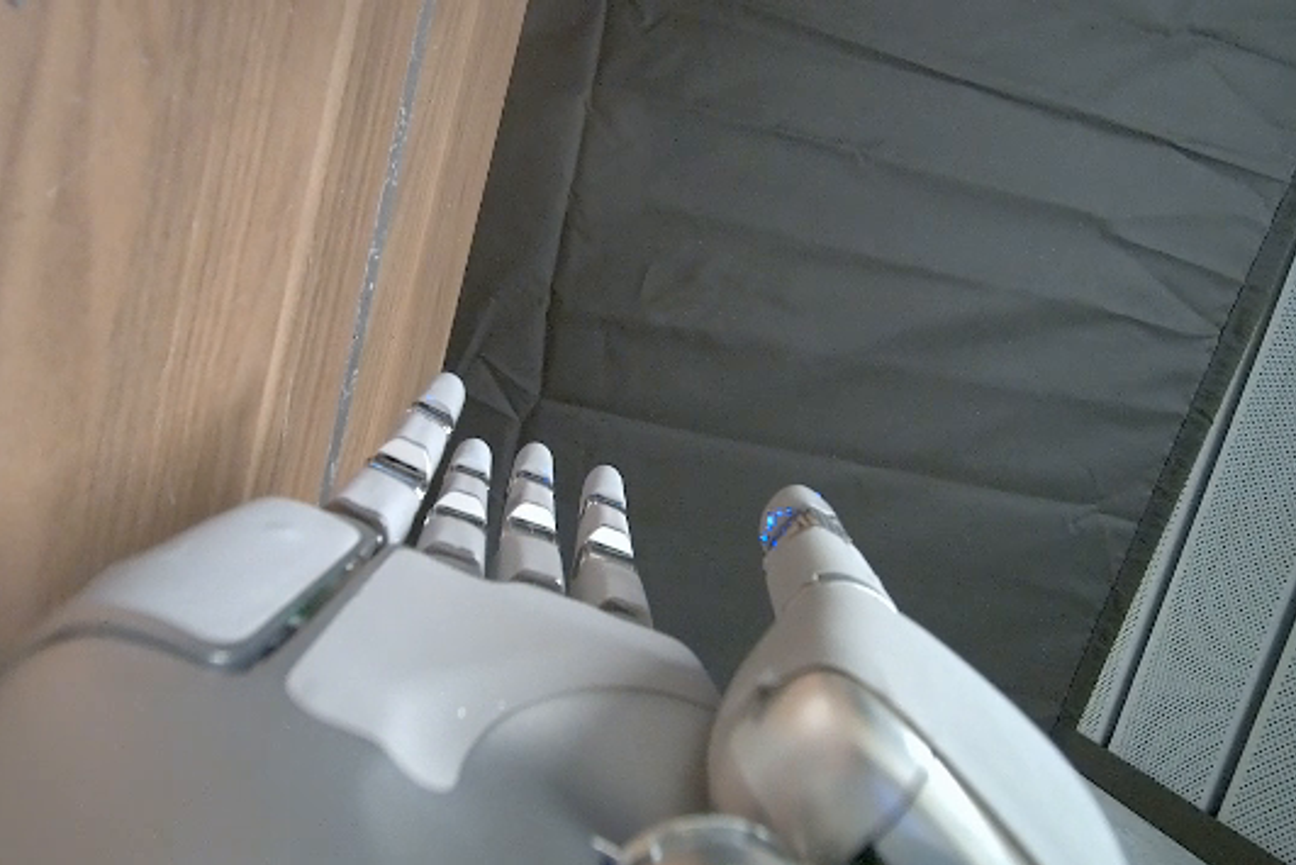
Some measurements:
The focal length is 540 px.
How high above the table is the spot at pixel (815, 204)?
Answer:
13.0 inches
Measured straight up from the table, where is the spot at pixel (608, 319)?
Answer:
6.0 inches
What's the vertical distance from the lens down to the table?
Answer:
4.2 inches
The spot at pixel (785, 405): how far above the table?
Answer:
14.4 inches
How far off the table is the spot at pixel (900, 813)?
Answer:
5.8 inches
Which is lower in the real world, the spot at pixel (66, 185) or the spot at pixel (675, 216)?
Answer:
The spot at pixel (66, 185)
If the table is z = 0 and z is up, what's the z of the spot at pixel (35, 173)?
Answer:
0.0 inches
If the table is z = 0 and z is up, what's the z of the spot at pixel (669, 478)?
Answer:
10.4 inches
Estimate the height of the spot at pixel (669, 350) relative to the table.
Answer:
8.8 inches
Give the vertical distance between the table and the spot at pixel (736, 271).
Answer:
10.6 inches
